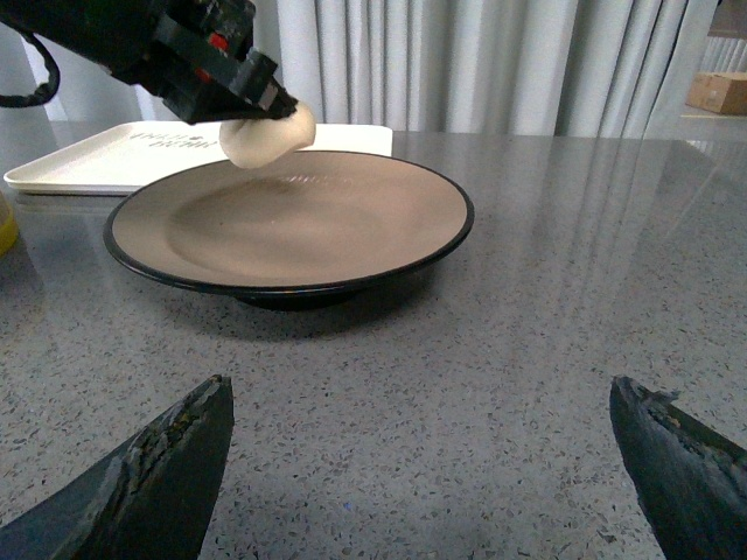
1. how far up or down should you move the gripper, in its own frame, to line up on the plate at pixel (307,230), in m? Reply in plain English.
You'd move 0.064m down.
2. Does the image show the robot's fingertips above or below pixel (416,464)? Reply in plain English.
The robot's fingertips appear above pixel (416,464) in the image.
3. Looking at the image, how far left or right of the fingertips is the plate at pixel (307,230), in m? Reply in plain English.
Looks like 0.057m to the left.
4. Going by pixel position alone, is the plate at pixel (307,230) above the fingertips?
Yes.
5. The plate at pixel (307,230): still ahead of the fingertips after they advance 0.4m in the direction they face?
No.
